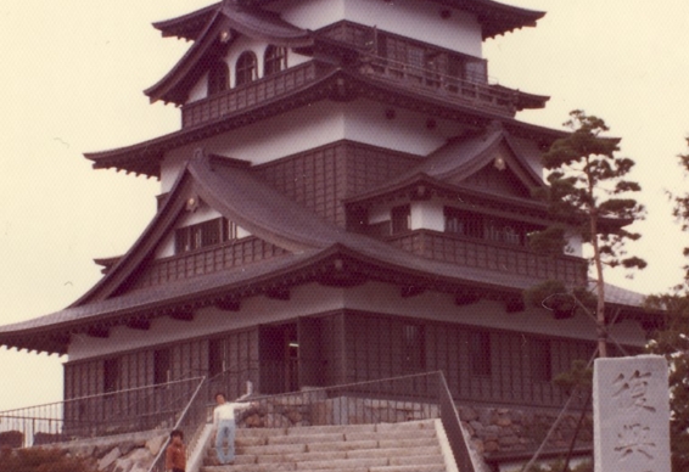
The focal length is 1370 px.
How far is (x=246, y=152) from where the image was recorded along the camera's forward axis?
40.3 metres

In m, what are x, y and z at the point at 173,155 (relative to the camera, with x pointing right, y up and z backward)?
(-5.25, 2.48, -42.35)

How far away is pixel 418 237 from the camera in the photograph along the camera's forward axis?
34.9 meters

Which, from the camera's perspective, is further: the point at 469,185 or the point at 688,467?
the point at 469,185

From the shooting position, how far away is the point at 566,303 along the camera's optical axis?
31513 millimetres

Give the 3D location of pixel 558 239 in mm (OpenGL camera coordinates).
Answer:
(4522, -64, -28983)

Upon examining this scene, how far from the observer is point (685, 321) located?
21.8 meters

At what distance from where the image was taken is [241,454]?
25.5 meters

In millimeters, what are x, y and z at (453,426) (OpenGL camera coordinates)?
(1871, -3269, -23388)

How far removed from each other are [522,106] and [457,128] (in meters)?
4.59

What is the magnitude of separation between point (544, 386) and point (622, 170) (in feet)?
32.7

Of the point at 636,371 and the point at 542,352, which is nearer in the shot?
the point at 636,371

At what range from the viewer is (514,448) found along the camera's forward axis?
33.5m

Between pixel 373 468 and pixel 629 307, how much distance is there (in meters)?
14.6

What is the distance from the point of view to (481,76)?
43.6 meters

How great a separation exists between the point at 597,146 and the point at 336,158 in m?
11.2

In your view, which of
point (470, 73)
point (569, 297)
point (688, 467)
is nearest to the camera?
point (688, 467)

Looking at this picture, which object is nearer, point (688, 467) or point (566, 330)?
point (688, 467)

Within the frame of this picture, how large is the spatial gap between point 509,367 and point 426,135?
7.69m

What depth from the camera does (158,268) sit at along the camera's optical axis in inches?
1503

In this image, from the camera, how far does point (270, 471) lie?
79.2ft

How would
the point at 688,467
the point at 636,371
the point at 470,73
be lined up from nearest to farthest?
the point at 636,371
the point at 688,467
the point at 470,73

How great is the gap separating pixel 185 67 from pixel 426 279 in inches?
527
